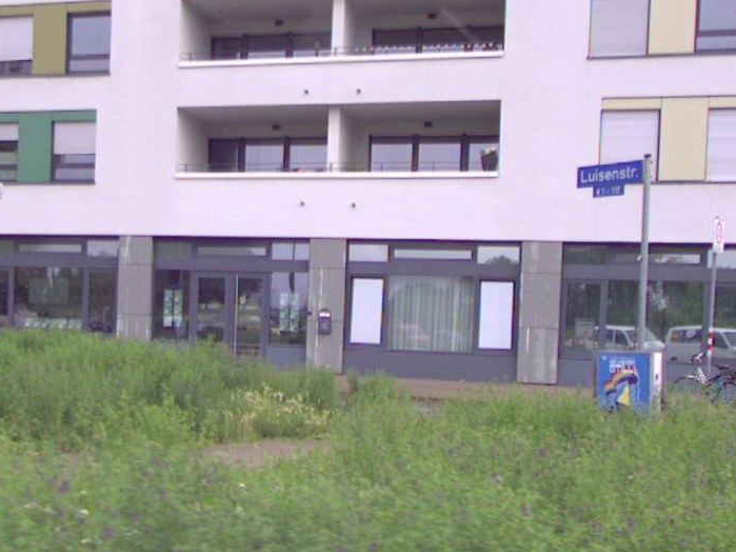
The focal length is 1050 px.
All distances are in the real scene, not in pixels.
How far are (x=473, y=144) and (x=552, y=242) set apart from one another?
708cm

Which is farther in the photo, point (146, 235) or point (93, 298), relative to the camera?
point (93, 298)

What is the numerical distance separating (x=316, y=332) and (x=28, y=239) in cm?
828

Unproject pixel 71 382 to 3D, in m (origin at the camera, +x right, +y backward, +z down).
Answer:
(-3.28, -11.17, 1.13)

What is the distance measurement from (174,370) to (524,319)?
14.2m

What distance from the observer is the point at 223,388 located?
13.7m

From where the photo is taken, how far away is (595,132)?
2548cm

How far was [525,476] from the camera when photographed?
4663 mm

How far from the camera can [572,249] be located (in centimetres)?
2568

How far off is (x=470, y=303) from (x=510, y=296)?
0.94 meters

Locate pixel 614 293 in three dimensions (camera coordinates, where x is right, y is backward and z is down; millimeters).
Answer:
(5624, -25517, 427)

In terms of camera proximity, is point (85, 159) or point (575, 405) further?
point (85, 159)

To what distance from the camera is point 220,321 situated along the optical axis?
88.1 ft

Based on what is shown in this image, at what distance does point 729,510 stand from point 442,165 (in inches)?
937

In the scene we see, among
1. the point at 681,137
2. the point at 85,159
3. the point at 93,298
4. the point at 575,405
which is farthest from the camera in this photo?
the point at 93,298

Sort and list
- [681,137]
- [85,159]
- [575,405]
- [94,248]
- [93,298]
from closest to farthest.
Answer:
[575,405] < [681,137] < [94,248] < [85,159] < [93,298]

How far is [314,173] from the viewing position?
97.2ft

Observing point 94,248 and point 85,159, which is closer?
point 94,248

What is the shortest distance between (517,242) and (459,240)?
1.37 m

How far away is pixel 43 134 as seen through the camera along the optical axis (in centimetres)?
2745

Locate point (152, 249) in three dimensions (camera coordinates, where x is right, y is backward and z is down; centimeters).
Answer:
(-566, -2695, -68)

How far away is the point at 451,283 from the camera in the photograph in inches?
1033

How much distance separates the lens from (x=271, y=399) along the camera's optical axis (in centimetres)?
1284
